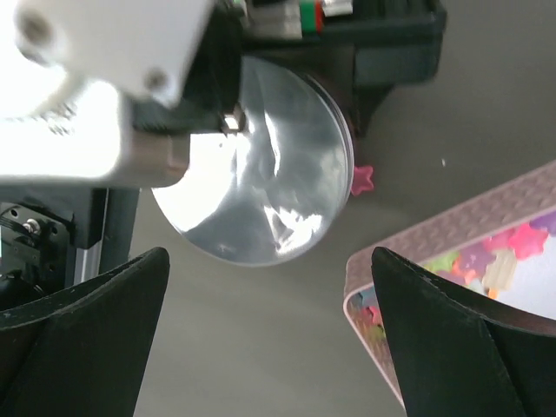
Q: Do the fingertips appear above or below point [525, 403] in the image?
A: above
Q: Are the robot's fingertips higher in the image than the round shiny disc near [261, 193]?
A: no
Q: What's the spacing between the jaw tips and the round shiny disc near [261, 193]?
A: 1.2 inches
